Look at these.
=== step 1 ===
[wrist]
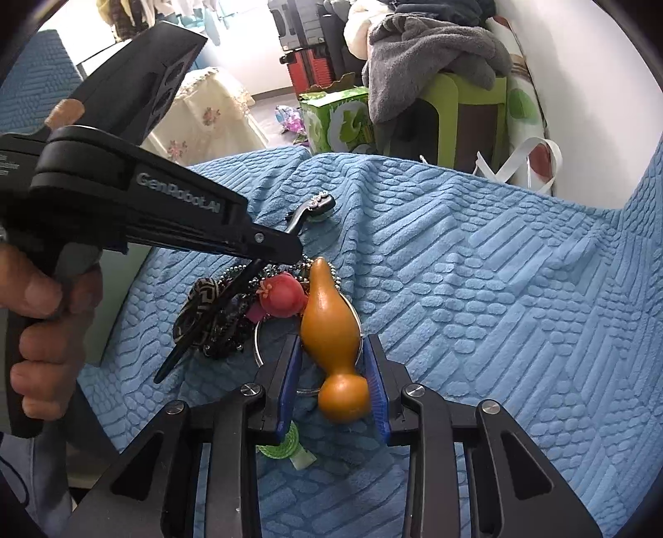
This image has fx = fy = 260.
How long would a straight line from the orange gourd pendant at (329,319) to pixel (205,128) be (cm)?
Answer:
65.6 centimeters
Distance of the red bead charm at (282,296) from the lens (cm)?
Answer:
13.0 centimeters
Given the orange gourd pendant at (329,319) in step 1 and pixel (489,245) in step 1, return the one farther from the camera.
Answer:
Pixel (489,245) in step 1
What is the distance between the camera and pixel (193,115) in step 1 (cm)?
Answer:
46.9 centimeters
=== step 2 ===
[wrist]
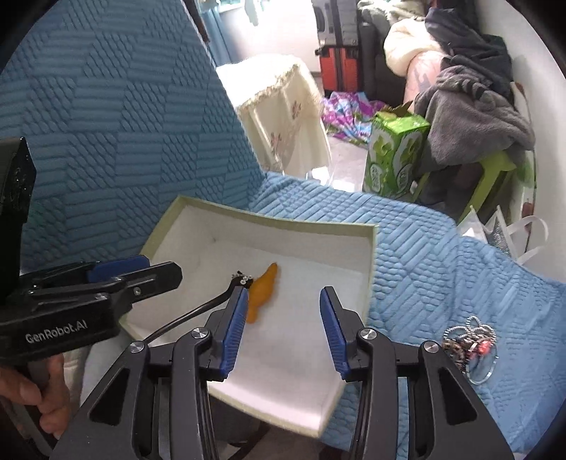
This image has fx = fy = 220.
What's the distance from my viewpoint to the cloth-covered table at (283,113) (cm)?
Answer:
47.0 centimeters
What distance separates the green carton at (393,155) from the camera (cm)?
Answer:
56.2 centimeters
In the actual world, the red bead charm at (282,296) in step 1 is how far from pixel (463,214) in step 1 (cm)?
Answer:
14.6 centimeters
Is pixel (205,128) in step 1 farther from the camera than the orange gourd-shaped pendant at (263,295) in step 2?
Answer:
Yes
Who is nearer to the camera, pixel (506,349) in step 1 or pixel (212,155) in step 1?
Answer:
Pixel (506,349) in step 1
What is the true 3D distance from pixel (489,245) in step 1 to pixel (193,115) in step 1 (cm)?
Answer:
66.6 centimeters
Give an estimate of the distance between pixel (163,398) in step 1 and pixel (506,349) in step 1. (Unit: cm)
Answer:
22.1 centimeters
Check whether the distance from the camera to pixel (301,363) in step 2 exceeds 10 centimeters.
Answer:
Yes
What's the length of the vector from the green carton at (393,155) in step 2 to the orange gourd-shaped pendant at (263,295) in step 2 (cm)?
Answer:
56.6 centimeters
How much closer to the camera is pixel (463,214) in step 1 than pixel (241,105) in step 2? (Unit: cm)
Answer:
16.9 centimeters
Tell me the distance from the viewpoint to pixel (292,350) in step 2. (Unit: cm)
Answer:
23.0 centimeters
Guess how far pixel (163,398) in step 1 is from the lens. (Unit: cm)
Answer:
13.3 centimeters
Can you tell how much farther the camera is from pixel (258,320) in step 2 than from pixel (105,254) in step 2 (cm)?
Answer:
8.1 centimeters
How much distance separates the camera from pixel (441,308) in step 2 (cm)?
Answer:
20.9 centimeters
